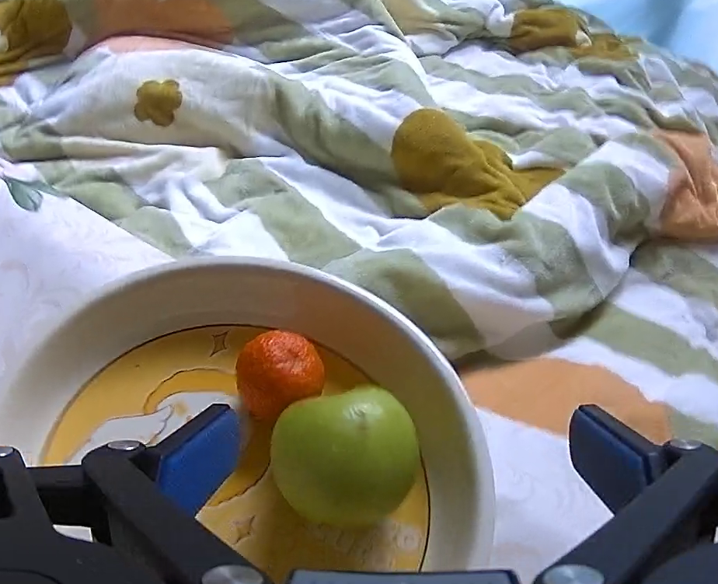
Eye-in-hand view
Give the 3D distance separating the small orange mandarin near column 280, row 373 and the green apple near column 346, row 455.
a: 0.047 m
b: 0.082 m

a

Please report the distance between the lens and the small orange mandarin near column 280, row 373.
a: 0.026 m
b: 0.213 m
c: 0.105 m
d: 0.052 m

b

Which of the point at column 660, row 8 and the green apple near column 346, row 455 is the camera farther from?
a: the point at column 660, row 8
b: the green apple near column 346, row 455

a

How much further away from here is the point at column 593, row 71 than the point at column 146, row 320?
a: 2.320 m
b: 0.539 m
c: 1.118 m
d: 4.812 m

b

